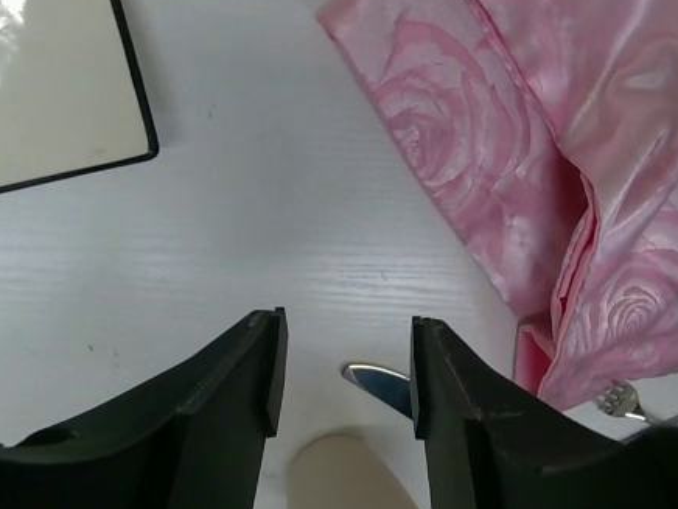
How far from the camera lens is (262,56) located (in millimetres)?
261

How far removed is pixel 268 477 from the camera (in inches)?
14.31

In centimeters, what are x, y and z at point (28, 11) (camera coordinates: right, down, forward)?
(-11.6, -9.1, 23.4)

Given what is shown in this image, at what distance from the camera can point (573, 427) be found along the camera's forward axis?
0.080 m

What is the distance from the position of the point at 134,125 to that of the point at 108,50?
0.108 feet

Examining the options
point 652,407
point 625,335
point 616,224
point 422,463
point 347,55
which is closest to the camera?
point 347,55

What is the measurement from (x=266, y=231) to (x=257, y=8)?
99 mm

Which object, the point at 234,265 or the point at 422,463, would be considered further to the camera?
the point at 422,463

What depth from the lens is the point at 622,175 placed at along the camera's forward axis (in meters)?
0.276

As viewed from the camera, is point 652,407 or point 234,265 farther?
point 652,407

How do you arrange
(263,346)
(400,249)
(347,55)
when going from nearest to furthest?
(263,346), (347,55), (400,249)

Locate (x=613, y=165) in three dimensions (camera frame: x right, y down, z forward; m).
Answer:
(0.128, -0.041, 0.278)

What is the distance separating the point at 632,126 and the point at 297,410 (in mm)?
231

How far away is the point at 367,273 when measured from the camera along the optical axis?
1.051 feet

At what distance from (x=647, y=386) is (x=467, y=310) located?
18.6cm

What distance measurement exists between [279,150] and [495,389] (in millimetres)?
204

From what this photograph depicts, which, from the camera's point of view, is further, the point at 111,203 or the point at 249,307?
the point at 249,307

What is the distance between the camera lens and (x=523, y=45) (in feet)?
0.937

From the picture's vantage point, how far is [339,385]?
1.144ft

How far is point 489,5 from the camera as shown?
0.888ft

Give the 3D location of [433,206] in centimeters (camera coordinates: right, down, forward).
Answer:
(4.9, -2.5, 31.5)

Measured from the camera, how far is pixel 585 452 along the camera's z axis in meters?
0.068

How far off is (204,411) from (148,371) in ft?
0.773
